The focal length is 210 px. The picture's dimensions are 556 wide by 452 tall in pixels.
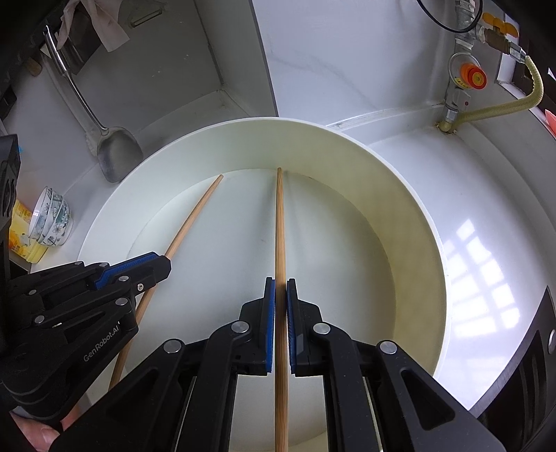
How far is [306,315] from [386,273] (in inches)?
3.54

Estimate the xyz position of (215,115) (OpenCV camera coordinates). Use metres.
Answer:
(-0.120, -0.231, 0.346)

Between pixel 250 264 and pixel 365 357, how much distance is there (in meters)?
0.117

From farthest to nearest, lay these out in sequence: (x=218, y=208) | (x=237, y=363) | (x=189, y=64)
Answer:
(x=189, y=64) → (x=218, y=208) → (x=237, y=363)

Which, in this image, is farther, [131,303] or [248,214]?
[248,214]

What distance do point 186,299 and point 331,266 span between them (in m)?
0.120

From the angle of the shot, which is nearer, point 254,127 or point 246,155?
point 254,127

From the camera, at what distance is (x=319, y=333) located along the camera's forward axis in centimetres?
7.3

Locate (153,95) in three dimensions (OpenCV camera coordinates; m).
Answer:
(-0.237, -0.266, 0.284)

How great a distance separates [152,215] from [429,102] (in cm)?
42.5

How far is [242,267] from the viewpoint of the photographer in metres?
0.166

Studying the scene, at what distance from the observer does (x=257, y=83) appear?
0.174 meters

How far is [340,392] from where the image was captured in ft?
0.154

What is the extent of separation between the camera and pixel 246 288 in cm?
15.8

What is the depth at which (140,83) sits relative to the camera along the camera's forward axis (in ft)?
0.825

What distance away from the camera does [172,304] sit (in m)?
0.160

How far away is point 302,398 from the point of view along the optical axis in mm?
113
